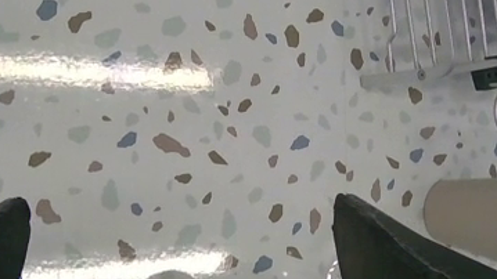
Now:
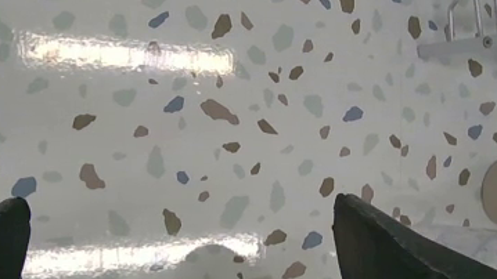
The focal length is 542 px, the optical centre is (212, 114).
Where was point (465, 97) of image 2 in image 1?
[406, 123]
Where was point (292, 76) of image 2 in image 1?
[241, 109]
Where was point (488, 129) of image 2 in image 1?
[428, 152]
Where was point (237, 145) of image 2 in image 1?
[189, 176]
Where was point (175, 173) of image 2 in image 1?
[129, 205]
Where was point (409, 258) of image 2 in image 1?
on the gripper
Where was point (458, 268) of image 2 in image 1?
on the gripper
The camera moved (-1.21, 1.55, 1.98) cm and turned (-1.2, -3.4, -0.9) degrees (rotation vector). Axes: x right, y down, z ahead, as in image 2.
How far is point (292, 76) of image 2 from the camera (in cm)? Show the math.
Match in image 1: (241, 109)
Lens distortion: small
Without the rotation = (241, 109) rotated by (1.2, 3.4, 0.9) degrees = (274, 98)
Shift in y = 98 - 76 = 22 px
Pixels from centre = 98 - 114 = -16 px
Depth = (focal length · move down - pixels from centre · move ahead) / shift = (542 · 1.55 - (-16) · 1.98) / 22 = (840.1 - (-31.68)) / 22 = 871.78 / 22 = 39.6 cm
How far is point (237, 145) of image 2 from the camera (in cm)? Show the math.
Match in image 1: (189, 176)
Lens distortion: small
Without the rotation = (189, 176) rotated by (1.2, 3.4, 0.9) degrees = (220, 164)
Shift in y = 164 - 145 = 19 px
Pixels from centre = 164 - 114 = 50 px
Depth = (focal length · move down - pixels from centre · move ahead) / shift = (542 · 1.55 - 50 · 1.98) / 19 = (840.1 - 99) / 19 = 741.1 / 19 = 39.0 cm
